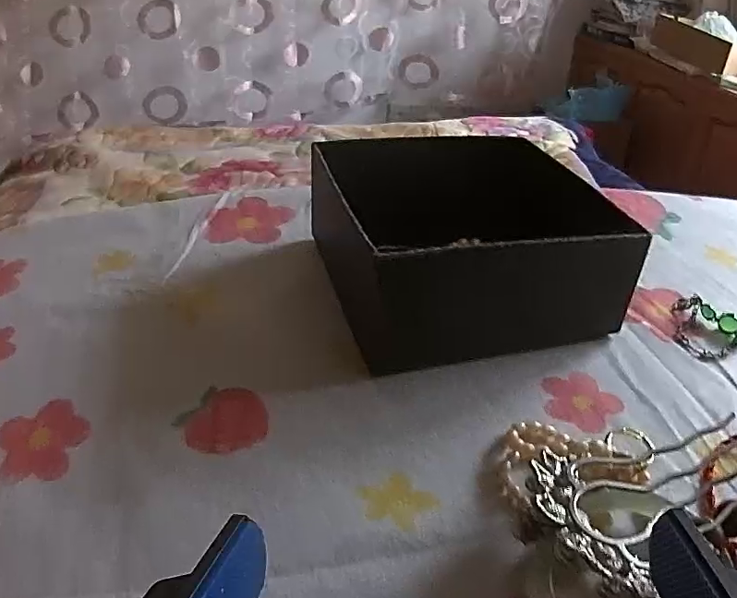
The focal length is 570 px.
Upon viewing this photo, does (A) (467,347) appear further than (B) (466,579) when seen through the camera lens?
Yes

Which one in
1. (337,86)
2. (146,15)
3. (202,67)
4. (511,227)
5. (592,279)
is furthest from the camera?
(337,86)

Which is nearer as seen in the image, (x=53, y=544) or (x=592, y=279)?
(x=53, y=544)

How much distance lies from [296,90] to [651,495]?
6.685 feet

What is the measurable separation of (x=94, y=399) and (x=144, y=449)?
40 millimetres

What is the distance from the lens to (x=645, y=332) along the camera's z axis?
26.3cm

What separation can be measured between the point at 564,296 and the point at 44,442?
22.3 cm

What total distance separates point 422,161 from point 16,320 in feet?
0.778

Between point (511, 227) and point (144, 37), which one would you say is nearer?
point (511, 227)

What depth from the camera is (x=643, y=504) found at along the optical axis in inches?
6.66

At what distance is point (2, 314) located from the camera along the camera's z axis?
0.264 m

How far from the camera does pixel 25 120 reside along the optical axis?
1.751 meters

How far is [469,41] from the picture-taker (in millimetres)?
1987

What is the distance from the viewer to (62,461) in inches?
7.37

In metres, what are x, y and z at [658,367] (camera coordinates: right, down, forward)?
(0.135, 0.030, 0.240)

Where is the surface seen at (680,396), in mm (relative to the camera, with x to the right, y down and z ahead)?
(138, 41, 223)

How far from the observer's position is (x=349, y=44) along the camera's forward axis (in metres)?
1.937

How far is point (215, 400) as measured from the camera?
0.218m

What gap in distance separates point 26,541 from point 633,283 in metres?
0.268

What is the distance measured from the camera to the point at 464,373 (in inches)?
9.23

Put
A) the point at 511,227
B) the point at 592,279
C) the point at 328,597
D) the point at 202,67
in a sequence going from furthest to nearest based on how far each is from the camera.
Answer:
1. the point at 202,67
2. the point at 511,227
3. the point at 592,279
4. the point at 328,597

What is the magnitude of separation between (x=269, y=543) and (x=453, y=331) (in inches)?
4.31

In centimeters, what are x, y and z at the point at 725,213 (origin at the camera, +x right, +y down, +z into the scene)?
(29.9, -8.2, 41.3)
